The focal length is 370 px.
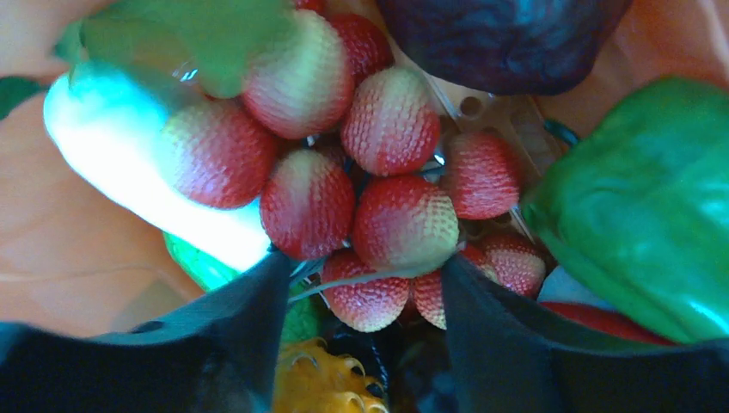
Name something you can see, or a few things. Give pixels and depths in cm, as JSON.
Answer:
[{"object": "green pepper", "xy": [645, 216], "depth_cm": 10.5}]

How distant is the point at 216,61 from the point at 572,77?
108mm

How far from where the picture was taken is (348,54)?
0.370 ft

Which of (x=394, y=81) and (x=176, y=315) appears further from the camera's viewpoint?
(x=394, y=81)

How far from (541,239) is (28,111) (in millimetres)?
197

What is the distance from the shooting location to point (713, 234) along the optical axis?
0.323 feet

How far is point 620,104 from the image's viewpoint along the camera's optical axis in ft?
0.36

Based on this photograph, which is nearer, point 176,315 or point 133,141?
point 176,315

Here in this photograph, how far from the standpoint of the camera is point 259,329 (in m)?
0.09

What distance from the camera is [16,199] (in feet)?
0.48

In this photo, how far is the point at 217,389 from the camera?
2.64 inches

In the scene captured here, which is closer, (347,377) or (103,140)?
(103,140)

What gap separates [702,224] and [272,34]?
129mm

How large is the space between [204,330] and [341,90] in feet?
0.24

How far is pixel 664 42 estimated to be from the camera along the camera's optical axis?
11.6 cm

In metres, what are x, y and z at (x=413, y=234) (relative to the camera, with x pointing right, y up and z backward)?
(0.013, -0.008, -0.114)

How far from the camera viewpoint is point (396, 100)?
4.30 inches

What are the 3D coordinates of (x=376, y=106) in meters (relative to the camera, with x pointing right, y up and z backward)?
(0.002, 0.031, -0.110)
